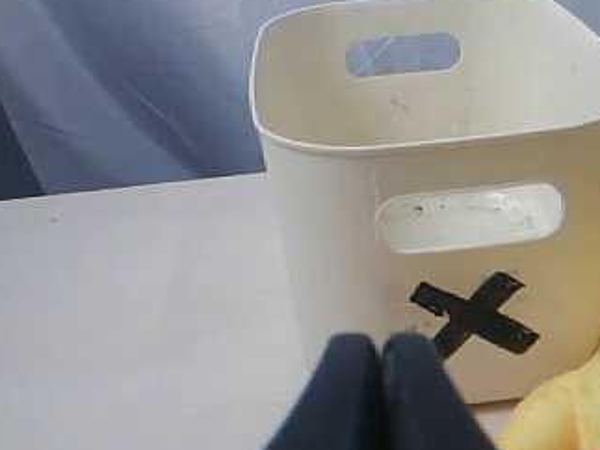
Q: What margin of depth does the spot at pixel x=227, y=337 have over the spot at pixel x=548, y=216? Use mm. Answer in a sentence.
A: From the camera, the spot at pixel x=227, y=337 is more distant than the spot at pixel x=548, y=216 by 133 millimetres.
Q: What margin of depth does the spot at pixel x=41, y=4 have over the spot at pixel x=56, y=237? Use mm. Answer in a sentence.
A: From the camera, the spot at pixel x=41, y=4 is more distant than the spot at pixel x=56, y=237 by 252 millimetres.
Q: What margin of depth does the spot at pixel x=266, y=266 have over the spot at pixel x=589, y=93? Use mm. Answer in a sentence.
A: From the camera, the spot at pixel x=266, y=266 is more distant than the spot at pixel x=589, y=93 by 110 millimetres.
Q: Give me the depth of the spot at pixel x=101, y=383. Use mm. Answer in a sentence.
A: Seen from the camera, the spot at pixel x=101, y=383 lies at a depth of 511 millimetres.
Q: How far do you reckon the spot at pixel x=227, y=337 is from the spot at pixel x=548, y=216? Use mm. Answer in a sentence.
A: The distance of the spot at pixel x=227, y=337 from the spot at pixel x=548, y=216 is about 213 millimetres.
